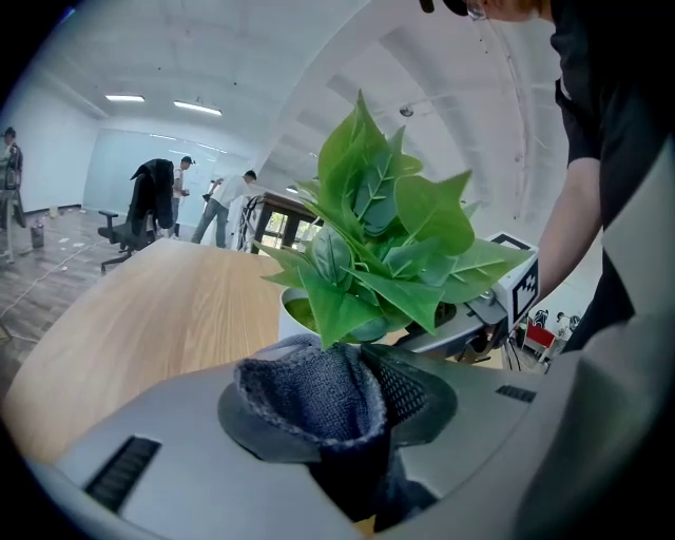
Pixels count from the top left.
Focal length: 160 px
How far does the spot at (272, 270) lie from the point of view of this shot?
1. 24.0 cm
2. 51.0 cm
2
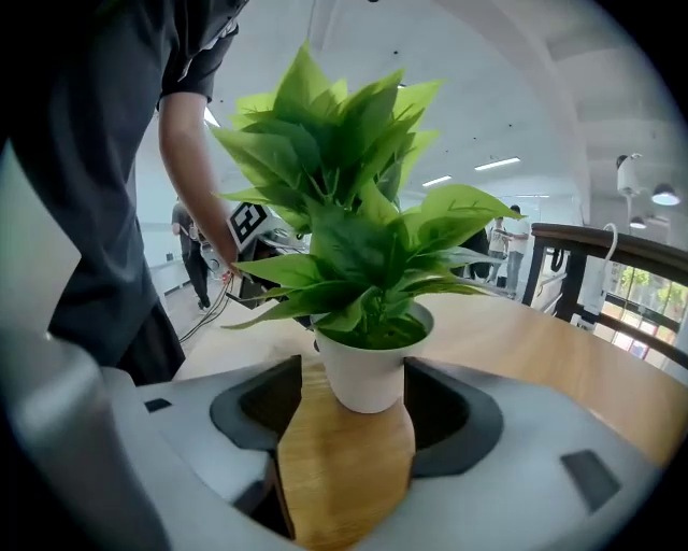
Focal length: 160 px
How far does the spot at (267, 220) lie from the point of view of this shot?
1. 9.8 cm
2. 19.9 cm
2
